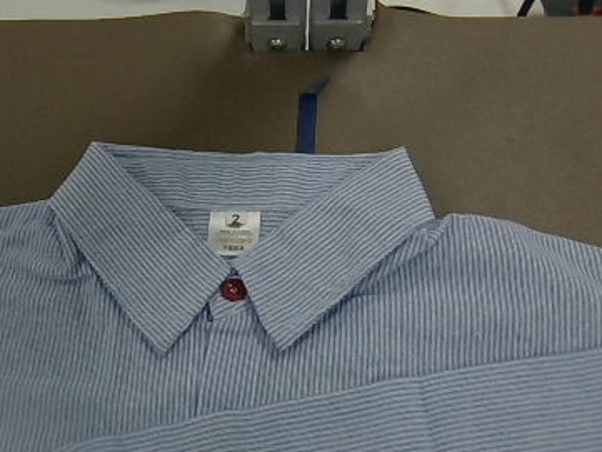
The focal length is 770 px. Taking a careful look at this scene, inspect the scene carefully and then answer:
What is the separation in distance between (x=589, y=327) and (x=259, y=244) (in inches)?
6.16

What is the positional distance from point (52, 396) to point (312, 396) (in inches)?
4.70

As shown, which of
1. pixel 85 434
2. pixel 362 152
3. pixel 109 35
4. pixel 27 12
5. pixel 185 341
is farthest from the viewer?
pixel 27 12

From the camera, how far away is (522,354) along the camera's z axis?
1.181 feet

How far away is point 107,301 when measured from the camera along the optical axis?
369 mm

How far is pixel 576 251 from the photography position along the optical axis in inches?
15.17

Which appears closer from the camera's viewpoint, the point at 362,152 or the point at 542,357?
the point at 542,357

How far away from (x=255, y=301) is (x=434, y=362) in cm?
8.6

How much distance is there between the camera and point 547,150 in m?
0.414

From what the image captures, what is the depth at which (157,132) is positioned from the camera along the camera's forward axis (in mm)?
420

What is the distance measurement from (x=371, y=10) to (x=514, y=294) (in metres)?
0.168

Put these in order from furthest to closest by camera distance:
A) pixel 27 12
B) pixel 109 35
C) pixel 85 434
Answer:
1. pixel 27 12
2. pixel 109 35
3. pixel 85 434

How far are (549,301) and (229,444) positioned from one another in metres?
0.162

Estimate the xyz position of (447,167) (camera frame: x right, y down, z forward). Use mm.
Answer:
(75, -30, 409)

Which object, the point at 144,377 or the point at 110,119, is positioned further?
the point at 110,119

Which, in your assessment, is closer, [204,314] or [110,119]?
[204,314]

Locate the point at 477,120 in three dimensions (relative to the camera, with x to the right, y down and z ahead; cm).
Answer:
(9.2, -5.5, 42.3)

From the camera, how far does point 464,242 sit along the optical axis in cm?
38.2

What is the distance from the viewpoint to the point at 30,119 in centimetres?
42.4

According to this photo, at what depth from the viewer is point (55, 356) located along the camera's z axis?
0.356m

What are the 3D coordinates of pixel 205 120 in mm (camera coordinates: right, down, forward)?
(-52, -57, 423)

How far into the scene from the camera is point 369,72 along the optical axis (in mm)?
437

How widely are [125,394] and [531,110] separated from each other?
25.6cm
